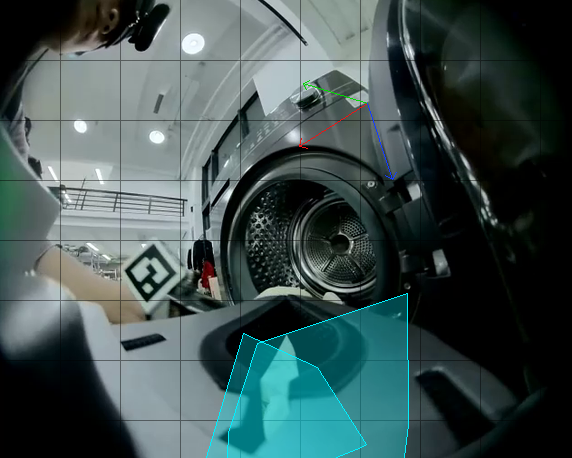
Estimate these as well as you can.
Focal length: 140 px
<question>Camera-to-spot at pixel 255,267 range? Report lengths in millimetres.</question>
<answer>The camera is separated from the spot at pixel 255,267 by 550 mm.</answer>
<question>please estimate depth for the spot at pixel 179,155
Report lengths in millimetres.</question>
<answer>Seen from the camera, the spot at pixel 179,155 lies at a depth of 4066 mm.</answer>
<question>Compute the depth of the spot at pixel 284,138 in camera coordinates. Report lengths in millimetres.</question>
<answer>The z-distance from the camera to the spot at pixel 284,138 is 247 mm.</answer>
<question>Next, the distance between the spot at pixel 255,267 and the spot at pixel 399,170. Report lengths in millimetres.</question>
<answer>In the real scene, the spot at pixel 255,267 and the spot at pixel 399,170 are separated by 554 mm, point to point.</answer>
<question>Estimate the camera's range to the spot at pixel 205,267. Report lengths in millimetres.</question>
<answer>The camera sees the spot at pixel 205,267 at a depth of 2652 mm.</answer>
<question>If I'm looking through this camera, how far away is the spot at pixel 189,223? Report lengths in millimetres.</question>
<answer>Looking through the camera, the spot at pixel 189,223 is about 4171 mm away.</answer>
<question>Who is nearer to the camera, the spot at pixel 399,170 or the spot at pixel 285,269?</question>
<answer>Checking the spot at pixel 399,170 against the spot at pixel 285,269, the one with less depth is the spot at pixel 399,170.</answer>
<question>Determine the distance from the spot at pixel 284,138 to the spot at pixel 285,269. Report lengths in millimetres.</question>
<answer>The segment joining the spot at pixel 284,138 and the spot at pixel 285,269 has a length of 577 mm.</answer>
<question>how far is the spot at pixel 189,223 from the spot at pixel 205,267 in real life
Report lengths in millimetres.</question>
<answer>Measured in 3D, the distance from the spot at pixel 205,267 to the spot at pixel 189,223 is 2436 mm.</answer>
